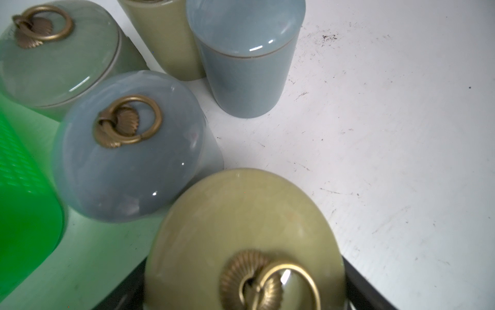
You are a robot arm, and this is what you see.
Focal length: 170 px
Prompt: To put the tall blue-grey canister located at (x=246, y=33) where the tea canister located at (x=136, y=147) is, should it go right or left in the photo?
Response: left

Prompt: If you start at the tea canister located at (x=136, y=147) and move toward the tall blue-grey canister located at (x=246, y=33) in the picture, do you go down or up?
Response: up

